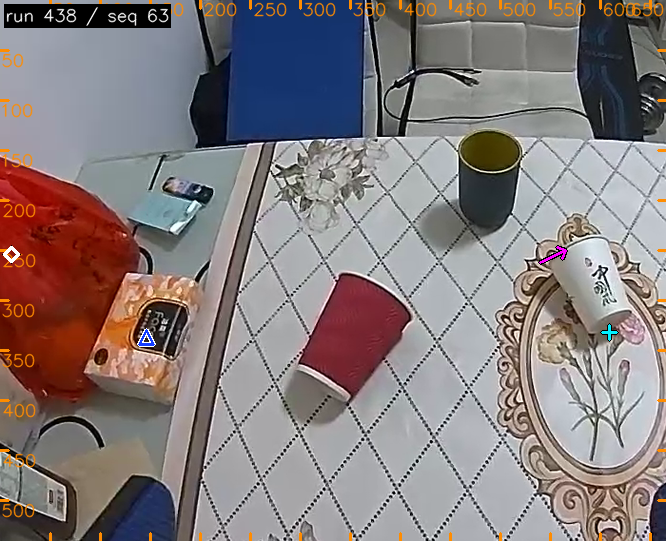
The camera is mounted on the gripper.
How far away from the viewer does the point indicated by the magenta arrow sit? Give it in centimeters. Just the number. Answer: 58.0
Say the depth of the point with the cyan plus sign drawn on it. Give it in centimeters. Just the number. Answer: 58.1
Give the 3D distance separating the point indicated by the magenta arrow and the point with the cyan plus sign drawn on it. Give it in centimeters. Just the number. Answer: 10.3
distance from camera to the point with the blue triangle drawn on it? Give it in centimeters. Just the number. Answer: 60.9
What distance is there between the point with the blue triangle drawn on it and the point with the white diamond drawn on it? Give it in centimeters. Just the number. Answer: 17.7
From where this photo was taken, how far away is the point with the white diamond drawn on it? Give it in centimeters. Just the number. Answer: 56.6
